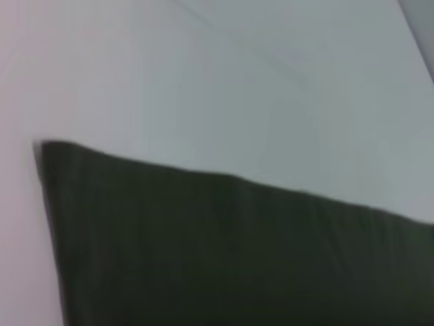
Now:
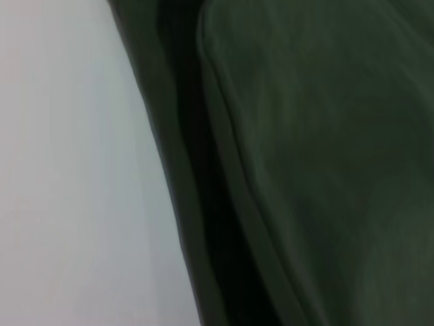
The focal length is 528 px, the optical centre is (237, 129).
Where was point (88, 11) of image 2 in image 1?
[29, 192]
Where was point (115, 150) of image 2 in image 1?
[36, 321]
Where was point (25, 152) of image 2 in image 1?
out of view
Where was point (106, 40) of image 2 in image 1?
[41, 217]
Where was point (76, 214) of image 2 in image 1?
out of view
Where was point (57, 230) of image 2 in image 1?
out of view
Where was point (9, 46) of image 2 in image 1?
out of view
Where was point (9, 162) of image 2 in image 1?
out of view
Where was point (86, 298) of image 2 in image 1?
out of view
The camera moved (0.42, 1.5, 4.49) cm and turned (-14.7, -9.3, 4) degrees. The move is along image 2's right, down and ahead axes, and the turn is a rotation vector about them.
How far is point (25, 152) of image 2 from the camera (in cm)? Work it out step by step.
In image 1: out of view, so can't triangulate
Depth ≈ 16.8 cm
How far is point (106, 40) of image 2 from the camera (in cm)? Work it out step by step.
In image 1: (41, 217)
Lens distortion: small
Corrected for the turn = (41, 217) rotated by (14.7, 9.3, -4) degrees = (137, 89)
Shift in y = 89 − 40 = 49 px
Pixels from centre = 89 − 129 = -40 px
Depth = (focal length × move down − pixels from centre × move ahead) ÷ shift = (528 × 1.5 − (-40) × 4.49) ÷ 49 = (792 − (-179.6)) ÷ 49 = 971.6 ÷ 49 = 19.8 cm
